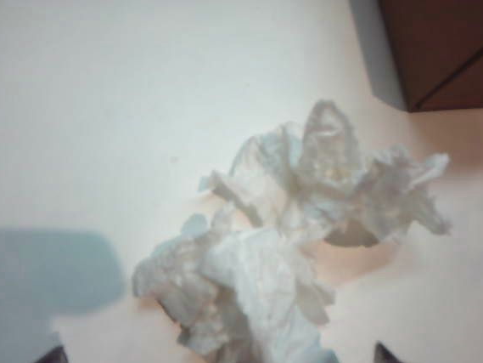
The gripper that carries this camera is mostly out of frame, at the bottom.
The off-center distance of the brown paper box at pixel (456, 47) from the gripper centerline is 3.3 in right.
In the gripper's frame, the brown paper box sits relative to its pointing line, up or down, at 2.4 in up.
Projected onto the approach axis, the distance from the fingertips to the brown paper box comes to 3.6 in.
